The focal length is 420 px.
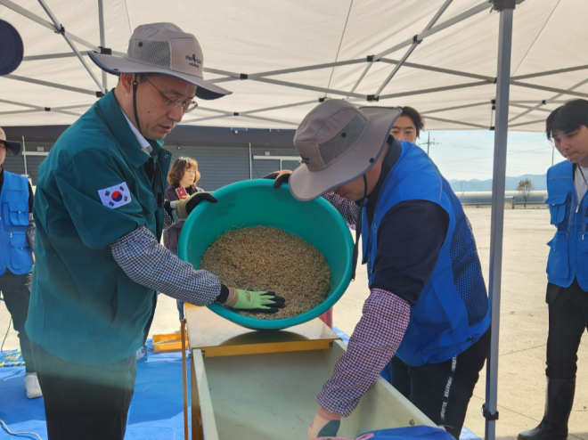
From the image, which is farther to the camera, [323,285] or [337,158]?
[323,285]

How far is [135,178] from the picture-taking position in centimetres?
116

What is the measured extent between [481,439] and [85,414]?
6.01ft

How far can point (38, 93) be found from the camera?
4.34m

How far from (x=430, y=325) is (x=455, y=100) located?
160 inches

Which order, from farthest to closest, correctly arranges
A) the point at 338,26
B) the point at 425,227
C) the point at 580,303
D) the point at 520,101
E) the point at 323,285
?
the point at 520,101 → the point at 338,26 → the point at 580,303 → the point at 323,285 → the point at 425,227

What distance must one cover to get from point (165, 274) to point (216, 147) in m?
11.1

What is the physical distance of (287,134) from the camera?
40.3 feet

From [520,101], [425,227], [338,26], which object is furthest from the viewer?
[520,101]

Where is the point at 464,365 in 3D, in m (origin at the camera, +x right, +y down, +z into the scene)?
(0.53, 0.45, 1.31)

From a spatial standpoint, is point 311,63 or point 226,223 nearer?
point 226,223

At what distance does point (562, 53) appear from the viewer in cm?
346

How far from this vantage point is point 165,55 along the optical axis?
1138 mm

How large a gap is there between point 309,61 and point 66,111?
309 cm

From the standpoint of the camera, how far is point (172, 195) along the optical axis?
3525 millimetres

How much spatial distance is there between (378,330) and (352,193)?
0.40 meters

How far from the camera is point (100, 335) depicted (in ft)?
3.79

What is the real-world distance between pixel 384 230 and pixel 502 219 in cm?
94

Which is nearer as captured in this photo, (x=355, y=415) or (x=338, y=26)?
(x=355, y=415)

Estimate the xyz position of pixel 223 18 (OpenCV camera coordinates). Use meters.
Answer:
(-0.47, -1.33, 2.80)

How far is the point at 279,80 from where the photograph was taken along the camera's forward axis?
3.82 meters

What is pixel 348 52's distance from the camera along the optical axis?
3.41 meters

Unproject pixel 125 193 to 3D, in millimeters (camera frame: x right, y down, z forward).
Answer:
(-418, -65, 1051)
